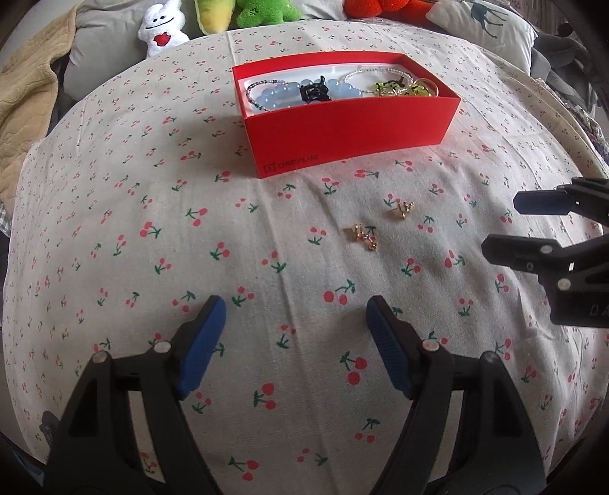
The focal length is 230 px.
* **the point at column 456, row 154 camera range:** 16.9 centimetres
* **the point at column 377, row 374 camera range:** 9.6 centimetres
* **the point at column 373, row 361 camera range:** 10.0 centimetres
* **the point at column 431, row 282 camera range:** 11.9 centimetres
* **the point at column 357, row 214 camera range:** 14.6 centimetres
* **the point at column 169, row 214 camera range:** 14.7 centimetres
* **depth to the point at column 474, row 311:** 10.3 centimetres
